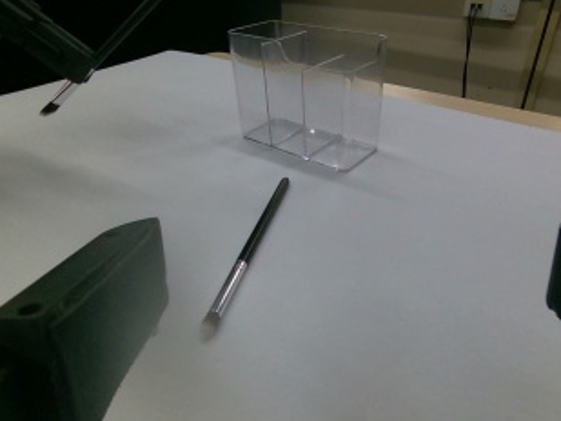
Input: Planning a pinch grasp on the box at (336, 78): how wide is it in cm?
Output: 13.1 centimeters
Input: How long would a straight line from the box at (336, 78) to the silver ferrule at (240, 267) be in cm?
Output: 15.4 centimeters
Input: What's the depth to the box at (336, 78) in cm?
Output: 29.1 centimeters
